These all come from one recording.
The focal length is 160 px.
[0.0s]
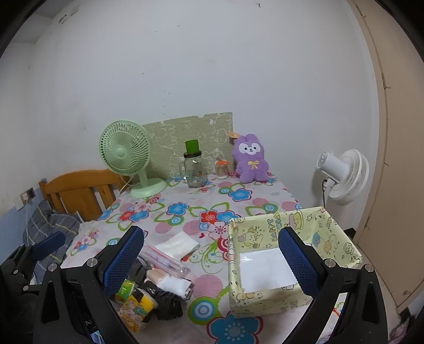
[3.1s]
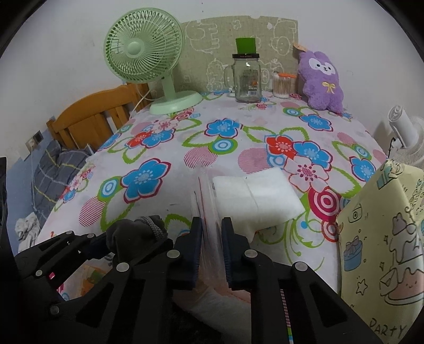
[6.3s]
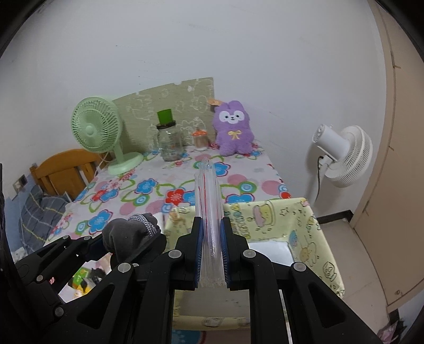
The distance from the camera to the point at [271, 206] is 21 centimetres.
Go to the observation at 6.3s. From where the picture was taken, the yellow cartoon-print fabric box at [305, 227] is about 19 centimetres away.
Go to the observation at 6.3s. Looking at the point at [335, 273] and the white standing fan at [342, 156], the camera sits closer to the point at [335, 273].
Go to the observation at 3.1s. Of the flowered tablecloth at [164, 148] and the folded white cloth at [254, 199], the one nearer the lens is the folded white cloth.
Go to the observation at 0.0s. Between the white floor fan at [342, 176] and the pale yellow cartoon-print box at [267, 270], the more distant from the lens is the white floor fan.
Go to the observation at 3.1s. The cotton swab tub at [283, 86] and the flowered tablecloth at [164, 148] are 39 centimetres apart.
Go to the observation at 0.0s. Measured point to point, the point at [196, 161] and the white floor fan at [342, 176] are 67 centimetres apart.
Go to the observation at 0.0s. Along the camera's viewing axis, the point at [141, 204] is 58 centimetres out.
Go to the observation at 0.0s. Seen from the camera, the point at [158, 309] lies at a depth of 18 centimetres.
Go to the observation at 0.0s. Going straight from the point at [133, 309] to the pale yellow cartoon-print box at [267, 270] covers 25 centimetres.
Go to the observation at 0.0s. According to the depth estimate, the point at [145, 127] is 70 centimetres from the camera.
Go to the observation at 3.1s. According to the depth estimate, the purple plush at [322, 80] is 30 centimetres from the camera.
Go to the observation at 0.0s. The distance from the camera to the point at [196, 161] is 63 centimetres.
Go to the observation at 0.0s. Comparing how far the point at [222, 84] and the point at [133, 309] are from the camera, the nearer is the point at [133, 309].
